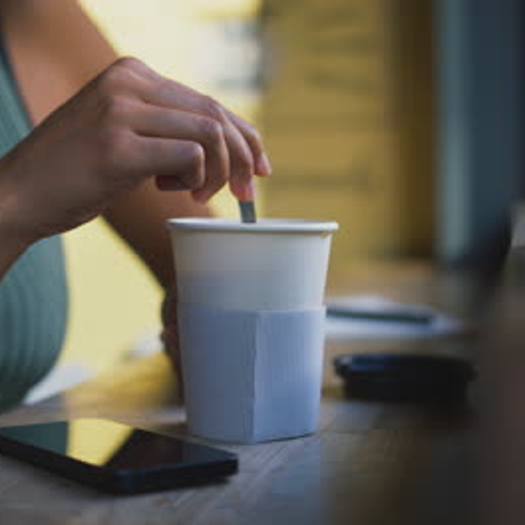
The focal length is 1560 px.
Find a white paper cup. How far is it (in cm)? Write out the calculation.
Position in the image: (251, 325)
Endpoints: (249, 225), (253, 442)
Size in the image = √((253 − 249)² + (442 − 225)²) = 217 px
True size ≈ 11.9 cm
Depth = focal length × true size / size in the image = 1560 × 11.9 / 217 = 85.5 cm
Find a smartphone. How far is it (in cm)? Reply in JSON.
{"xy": [114, 456], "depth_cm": 78.1}
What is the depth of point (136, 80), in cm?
85.9
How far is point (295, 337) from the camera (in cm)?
86.2
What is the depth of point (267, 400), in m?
0.855
